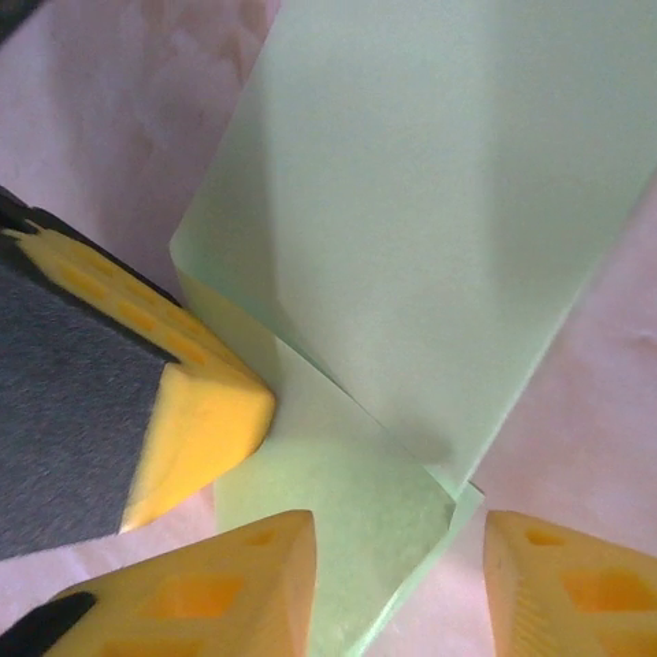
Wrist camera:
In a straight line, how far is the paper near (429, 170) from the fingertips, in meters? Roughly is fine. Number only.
0.07
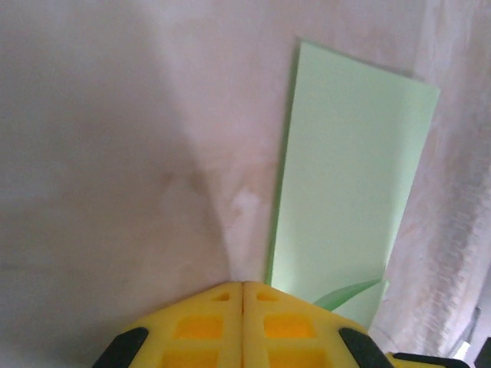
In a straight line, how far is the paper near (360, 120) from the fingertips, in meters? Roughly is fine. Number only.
0.08
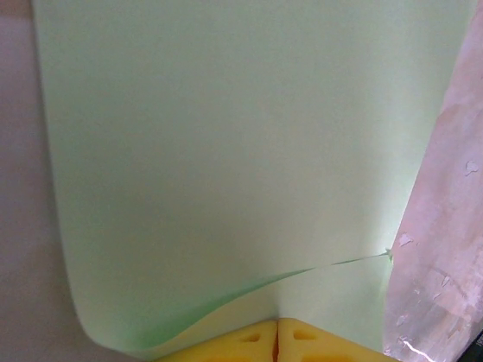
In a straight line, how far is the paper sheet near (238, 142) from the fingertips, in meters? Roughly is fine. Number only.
0.06
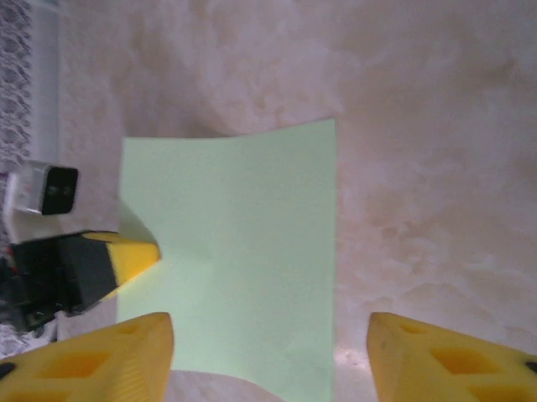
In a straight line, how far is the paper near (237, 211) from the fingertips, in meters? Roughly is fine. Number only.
0.18
